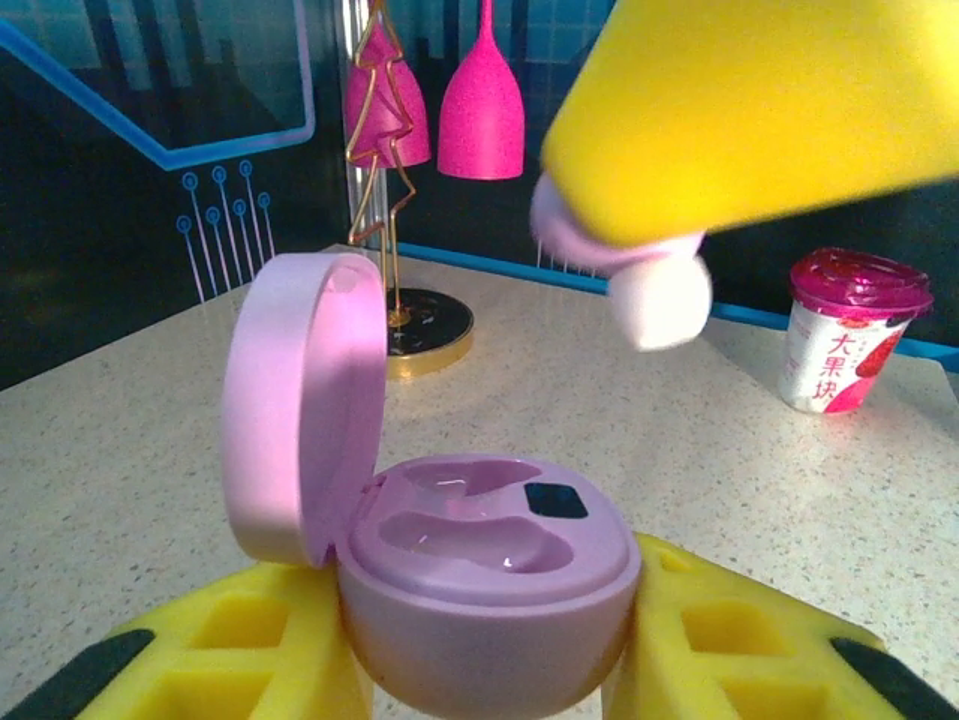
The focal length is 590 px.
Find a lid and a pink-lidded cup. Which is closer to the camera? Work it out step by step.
Lid: pixel (292, 405), depth ≈ 5.5 cm
Pink-lidded cup: pixel (839, 330), depth ≈ 41.2 cm
Compare the depths: 5.5 < 41.2
Closer: lid
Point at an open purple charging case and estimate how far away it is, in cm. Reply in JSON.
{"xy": [487, 578], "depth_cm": 6.1}
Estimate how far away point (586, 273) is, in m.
0.732
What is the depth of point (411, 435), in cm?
42.6
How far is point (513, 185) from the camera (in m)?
0.730
